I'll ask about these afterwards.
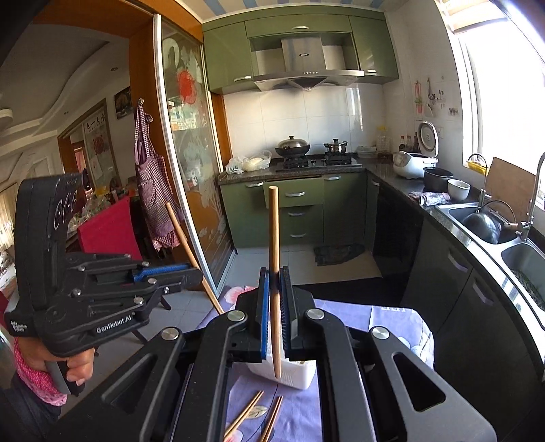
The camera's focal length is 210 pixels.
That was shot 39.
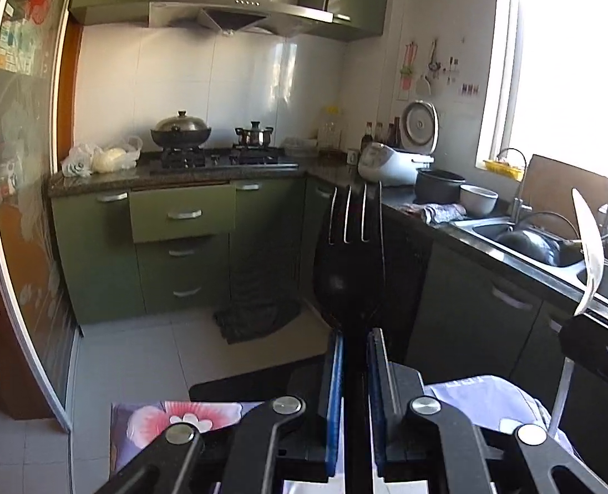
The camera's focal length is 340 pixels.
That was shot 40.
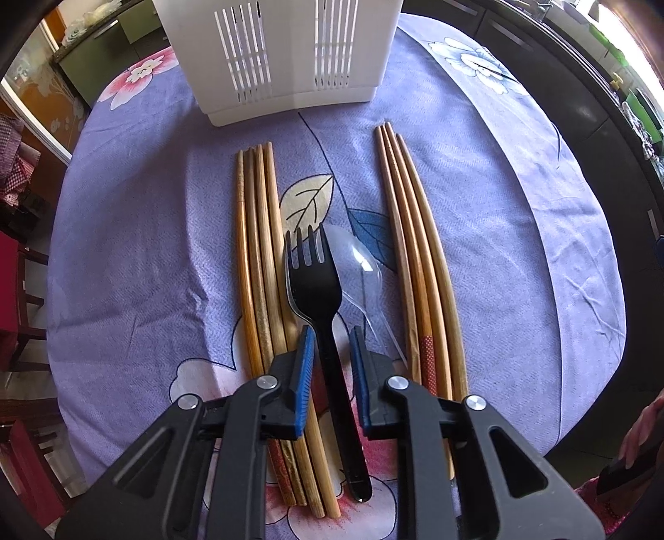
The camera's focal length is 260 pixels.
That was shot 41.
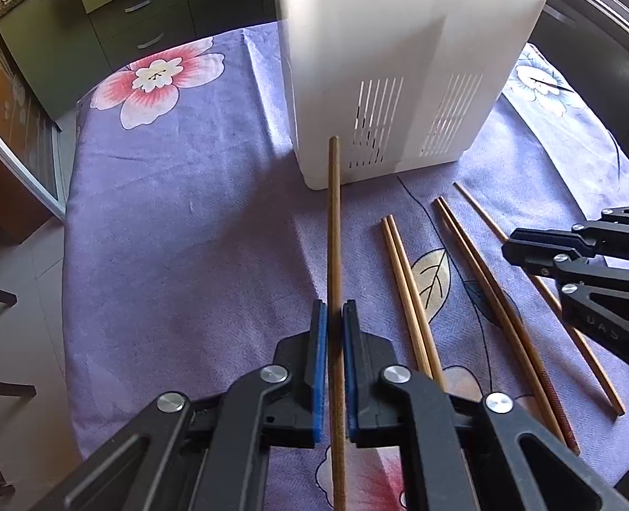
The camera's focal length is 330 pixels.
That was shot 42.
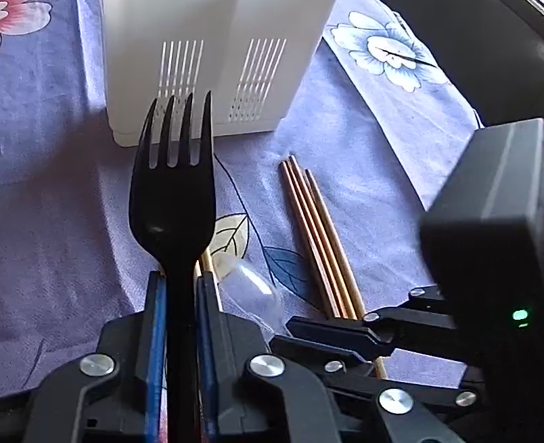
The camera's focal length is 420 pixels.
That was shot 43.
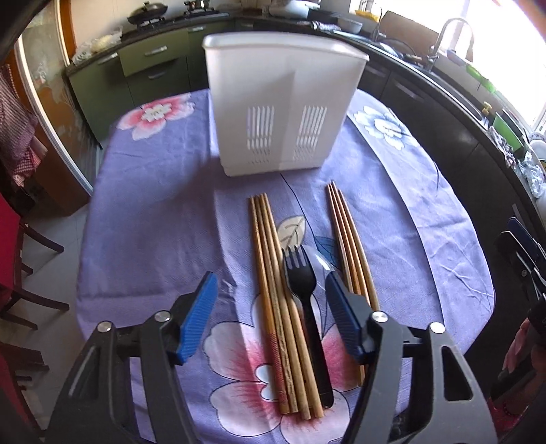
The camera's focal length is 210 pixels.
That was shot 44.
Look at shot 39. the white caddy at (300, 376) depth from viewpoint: 29 centimeters
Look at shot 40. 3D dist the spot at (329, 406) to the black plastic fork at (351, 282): 5 centimeters
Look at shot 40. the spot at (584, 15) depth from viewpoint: 84 centimeters
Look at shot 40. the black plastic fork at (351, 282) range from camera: 12 centimeters
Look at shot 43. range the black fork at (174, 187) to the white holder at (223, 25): 14 centimeters
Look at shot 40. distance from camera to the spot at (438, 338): 101 centimeters
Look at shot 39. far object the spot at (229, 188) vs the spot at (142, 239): the spot at (142, 239)
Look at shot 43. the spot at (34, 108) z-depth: 28 centimeters
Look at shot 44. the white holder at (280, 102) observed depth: 17 centimeters
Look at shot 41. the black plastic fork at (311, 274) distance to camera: 13 centimeters
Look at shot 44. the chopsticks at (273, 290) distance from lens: 18 centimeters
